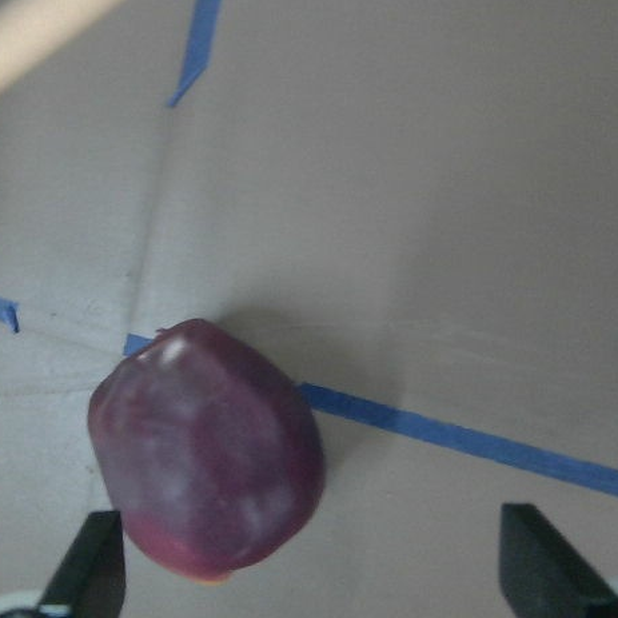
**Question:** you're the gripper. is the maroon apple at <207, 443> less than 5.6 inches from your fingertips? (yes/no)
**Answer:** Yes.

